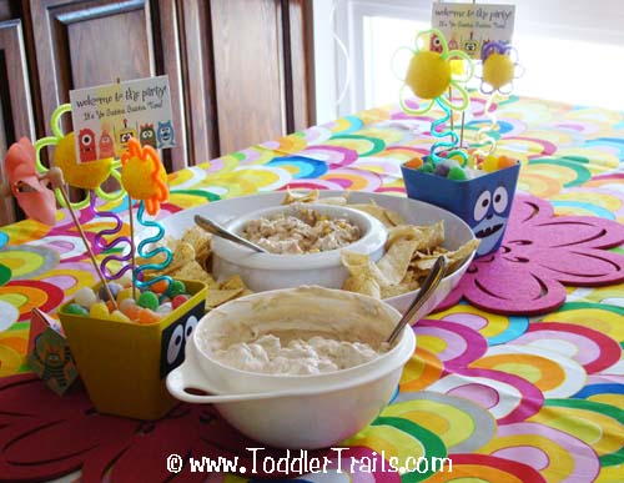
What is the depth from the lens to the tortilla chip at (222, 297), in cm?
108.3
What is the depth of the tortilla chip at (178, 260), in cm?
117.2
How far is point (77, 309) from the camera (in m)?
0.930
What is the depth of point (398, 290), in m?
1.086
